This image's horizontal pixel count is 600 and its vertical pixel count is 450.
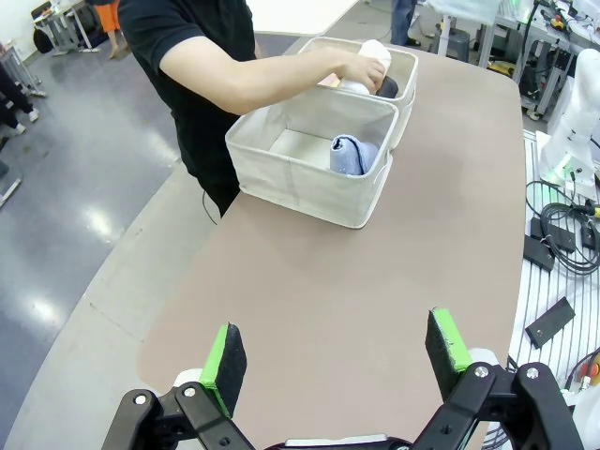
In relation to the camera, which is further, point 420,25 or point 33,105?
point 420,25

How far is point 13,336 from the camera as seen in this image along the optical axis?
145.7cm

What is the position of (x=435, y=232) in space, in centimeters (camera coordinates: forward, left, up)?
(61.7, -26.2, -0.7)

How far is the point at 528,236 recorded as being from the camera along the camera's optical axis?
29.02 inches

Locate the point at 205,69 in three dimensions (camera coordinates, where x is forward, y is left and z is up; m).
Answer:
(0.510, 0.155, 0.264)

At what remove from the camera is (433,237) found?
611 mm

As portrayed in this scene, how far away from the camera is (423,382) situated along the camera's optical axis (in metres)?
0.473

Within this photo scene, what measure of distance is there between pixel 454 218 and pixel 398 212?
11.5 centimetres

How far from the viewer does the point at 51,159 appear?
2.268 meters

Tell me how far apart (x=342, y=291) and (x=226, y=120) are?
1.634 feet

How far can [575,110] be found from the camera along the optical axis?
676 mm

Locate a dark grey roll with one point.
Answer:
(386,86)

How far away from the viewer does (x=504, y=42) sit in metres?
2.187

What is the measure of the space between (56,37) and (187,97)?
4967 mm

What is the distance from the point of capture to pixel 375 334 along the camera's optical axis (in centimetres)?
52.5

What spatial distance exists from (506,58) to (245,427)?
306.2 cm

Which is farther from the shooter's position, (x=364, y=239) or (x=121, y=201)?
(x=121, y=201)

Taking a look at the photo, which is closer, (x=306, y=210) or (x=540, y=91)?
(x=306, y=210)
